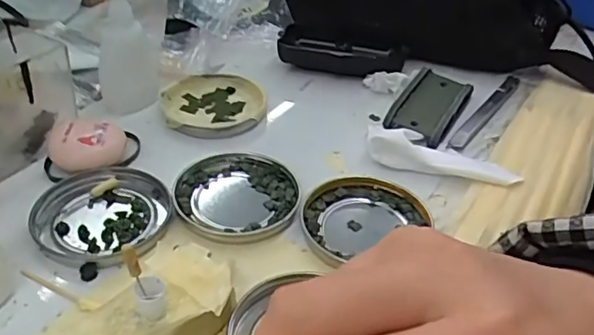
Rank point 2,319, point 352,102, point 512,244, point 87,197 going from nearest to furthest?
point 512,244
point 2,319
point 87,197
point 352,102

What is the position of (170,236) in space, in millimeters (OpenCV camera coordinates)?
(-75, 41, 341)

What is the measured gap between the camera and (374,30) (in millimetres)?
544

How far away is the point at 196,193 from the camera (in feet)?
1.221

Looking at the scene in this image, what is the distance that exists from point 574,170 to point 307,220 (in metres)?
0.196

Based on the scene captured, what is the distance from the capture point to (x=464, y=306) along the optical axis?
0.140m

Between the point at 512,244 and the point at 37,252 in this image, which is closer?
the point at 512,244

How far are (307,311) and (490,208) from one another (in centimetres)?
24.7

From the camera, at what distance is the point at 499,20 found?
0.512 metres

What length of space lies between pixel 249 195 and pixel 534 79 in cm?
30.2

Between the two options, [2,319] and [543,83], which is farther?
[543,83]

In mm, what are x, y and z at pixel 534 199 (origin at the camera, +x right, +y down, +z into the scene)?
(156, 21, 375)

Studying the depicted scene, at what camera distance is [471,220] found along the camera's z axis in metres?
0.357

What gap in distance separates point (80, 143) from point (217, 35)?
19.6 centimetres

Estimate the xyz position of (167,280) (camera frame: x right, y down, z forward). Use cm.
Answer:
(-6.1, 5.3, 27.0)

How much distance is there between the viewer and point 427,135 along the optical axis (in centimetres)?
42.1

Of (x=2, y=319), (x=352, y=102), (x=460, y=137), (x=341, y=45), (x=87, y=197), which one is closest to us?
(x=2, y=319)

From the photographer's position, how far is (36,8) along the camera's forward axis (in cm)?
53.8

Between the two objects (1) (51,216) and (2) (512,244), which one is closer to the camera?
(2) (512,244)

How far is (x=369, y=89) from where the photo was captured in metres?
0.488

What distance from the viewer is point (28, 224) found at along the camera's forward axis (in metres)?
0.327

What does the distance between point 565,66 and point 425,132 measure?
0.599 ft

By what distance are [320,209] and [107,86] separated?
0.199m
